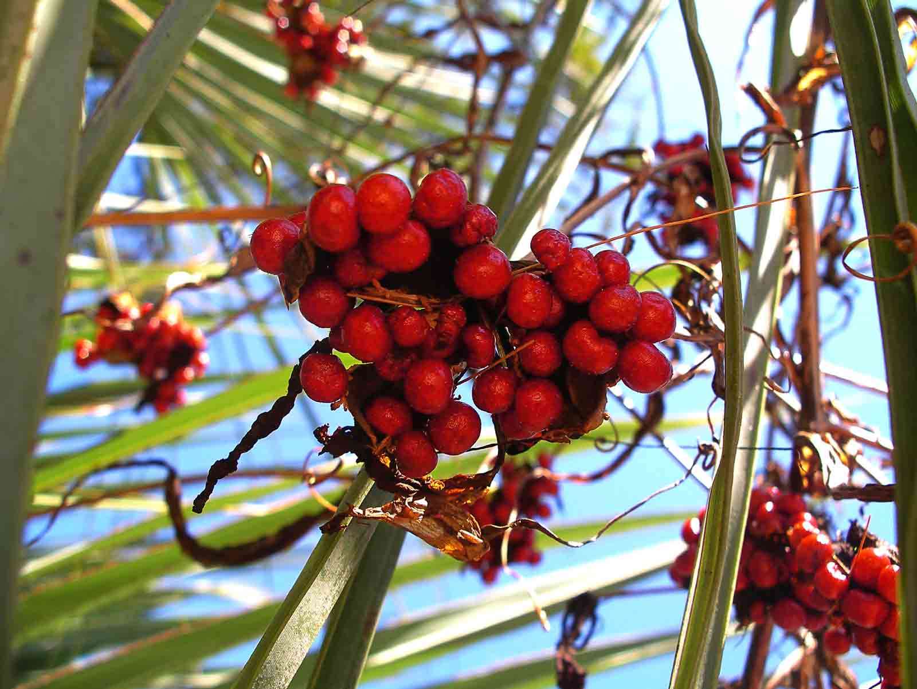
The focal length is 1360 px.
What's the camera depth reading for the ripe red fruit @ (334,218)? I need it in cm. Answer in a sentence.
From the viewpoint of this photo, the ripe red fruit @ (334,218) is 16.4 cm away.

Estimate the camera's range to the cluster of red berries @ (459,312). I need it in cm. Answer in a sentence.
The z-distance from the camera to the cluster of red berries @ (459,312) is 17.5 cm.

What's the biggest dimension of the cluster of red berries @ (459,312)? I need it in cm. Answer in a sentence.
Lengthwise, the cluster of red berries @ (459,312) comes in at around 5.5 cm.

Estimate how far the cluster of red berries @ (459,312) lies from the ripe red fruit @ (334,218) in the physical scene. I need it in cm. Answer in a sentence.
The cluster of red berries @ (459,312) lies at a distance from the ripe red fruit @ (334,218) of about 2.1 cm.

